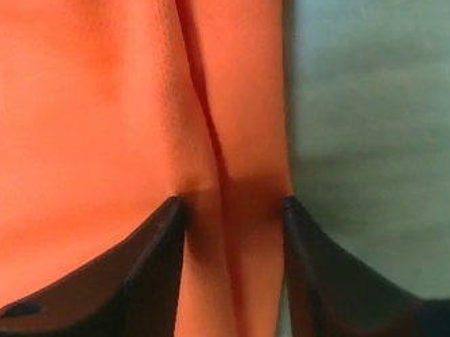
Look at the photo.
Query: For alignment with the orange cloth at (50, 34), would you move the gripper left or right?
Result: left
Query: fingertips to the orange cloth, forward component along the gripper's axis only? Report lengths in cm. Roughly is fine.
Result: 4
